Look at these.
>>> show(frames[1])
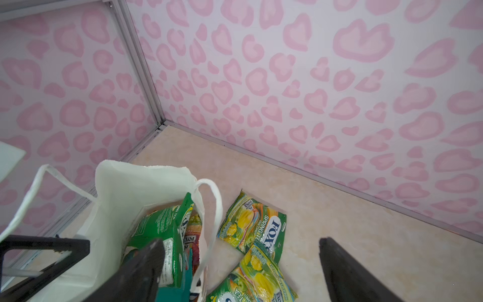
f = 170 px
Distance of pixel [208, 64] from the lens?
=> 49 cm
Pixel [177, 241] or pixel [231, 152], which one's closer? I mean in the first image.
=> Pixel [177, 241]
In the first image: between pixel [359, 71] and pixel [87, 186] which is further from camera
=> Pixel [87, 186]
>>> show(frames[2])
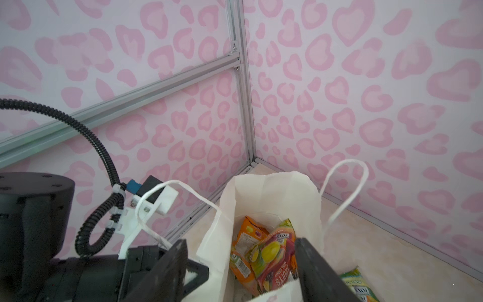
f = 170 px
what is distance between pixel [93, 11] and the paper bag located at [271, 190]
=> 45 cm
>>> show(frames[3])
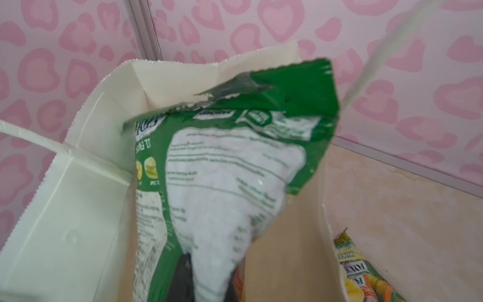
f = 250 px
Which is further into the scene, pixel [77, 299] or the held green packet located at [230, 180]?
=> Pixel [77, 299]
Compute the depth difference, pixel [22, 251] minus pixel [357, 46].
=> -28 cm
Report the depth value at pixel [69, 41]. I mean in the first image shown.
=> 40 cm
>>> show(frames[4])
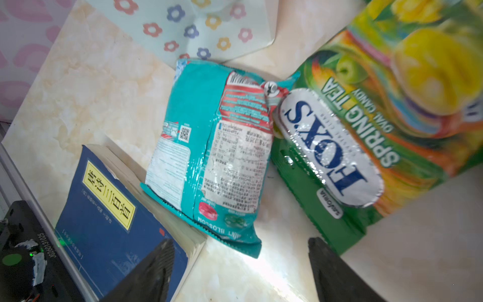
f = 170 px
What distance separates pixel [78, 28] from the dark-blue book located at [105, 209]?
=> 29 cm
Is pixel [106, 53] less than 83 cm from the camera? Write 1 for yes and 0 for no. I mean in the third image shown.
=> 1
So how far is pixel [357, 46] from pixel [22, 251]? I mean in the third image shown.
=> 43 cm
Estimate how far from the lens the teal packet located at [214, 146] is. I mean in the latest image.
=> 13 cm
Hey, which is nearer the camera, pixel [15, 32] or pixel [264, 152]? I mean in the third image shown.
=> Pixel [264, 152]
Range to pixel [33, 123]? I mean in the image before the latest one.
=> 39 cm
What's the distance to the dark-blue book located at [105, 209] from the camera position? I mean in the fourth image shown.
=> 19 cm
